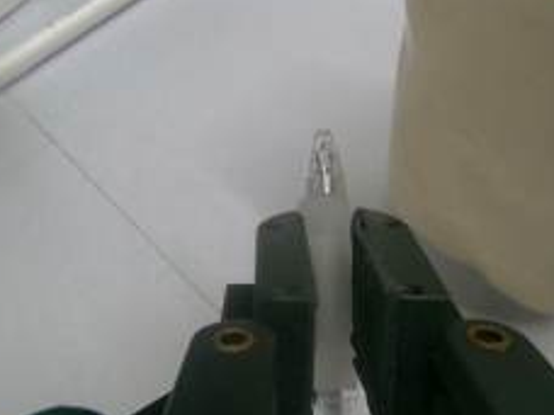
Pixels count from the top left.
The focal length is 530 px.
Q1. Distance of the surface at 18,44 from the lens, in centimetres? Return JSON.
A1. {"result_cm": 26.7}

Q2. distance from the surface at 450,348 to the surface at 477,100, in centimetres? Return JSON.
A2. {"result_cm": 7.6}

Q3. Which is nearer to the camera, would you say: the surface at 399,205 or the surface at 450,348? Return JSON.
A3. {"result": "surface at 450,348"}

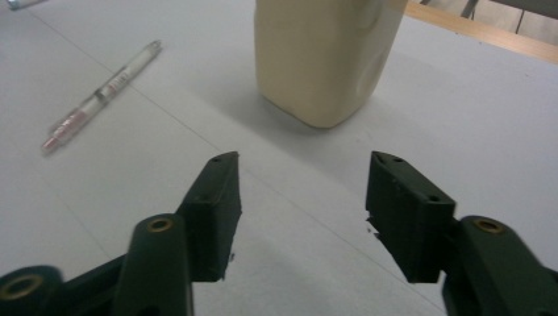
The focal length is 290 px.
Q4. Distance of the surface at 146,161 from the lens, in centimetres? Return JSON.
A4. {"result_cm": 19.8}

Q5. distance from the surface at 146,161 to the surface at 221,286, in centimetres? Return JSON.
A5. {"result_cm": 10.2}

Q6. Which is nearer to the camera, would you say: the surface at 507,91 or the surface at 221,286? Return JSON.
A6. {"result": "surface at 221,286"}

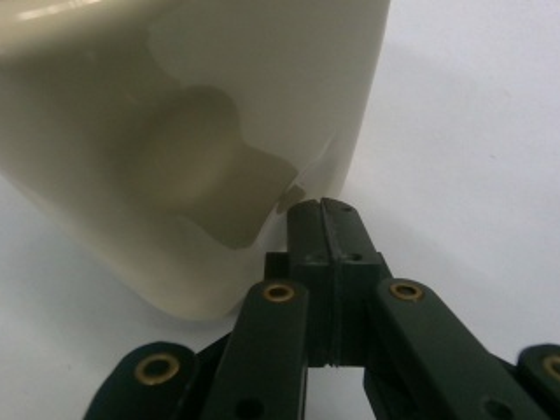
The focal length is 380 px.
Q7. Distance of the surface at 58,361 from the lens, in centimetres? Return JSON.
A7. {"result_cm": 12.0}

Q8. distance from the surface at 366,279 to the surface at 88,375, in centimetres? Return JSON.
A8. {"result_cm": 9.5}

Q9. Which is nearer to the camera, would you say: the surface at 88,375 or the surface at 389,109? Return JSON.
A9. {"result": "surface at 88,375"}

